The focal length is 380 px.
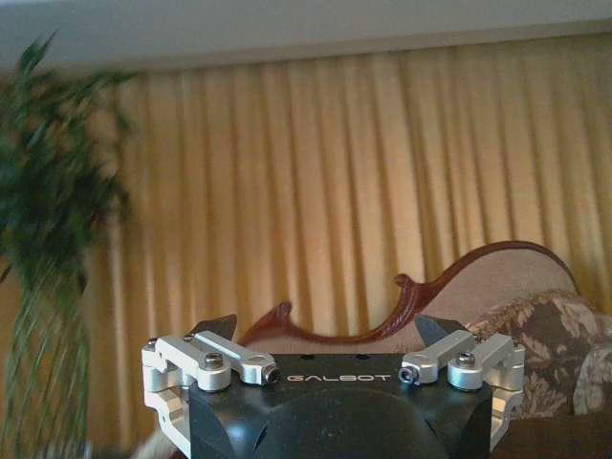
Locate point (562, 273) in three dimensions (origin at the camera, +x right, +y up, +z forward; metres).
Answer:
(1.181, -0.186, 1.732)

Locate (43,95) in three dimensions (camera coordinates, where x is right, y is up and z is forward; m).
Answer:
(-1.208, 0.634, 1.707)

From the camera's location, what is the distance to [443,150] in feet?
7.77

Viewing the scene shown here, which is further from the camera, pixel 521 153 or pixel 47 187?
pixel 521 153

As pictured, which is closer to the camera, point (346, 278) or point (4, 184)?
point (4, 184)

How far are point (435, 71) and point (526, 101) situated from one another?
0.61 meters

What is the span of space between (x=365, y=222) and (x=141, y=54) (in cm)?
162.3

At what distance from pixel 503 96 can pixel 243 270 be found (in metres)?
1.98

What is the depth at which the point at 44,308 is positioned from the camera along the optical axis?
5.201 feet

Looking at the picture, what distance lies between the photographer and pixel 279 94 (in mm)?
2368

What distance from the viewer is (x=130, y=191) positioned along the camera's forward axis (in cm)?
227.0

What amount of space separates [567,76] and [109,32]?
271.4 cm

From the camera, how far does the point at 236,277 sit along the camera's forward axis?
228.3cm

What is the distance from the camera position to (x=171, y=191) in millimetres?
2320

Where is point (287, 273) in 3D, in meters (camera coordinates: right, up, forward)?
(-0.124, -0.242, 2.284)

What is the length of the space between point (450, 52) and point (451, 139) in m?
0.58

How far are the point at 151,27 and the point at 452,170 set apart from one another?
1870mm

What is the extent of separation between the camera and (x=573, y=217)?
233.1 centimetres

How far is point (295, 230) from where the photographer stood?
7.551ft

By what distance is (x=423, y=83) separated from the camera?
2.40 metres

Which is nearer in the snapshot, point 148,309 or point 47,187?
point 47,187
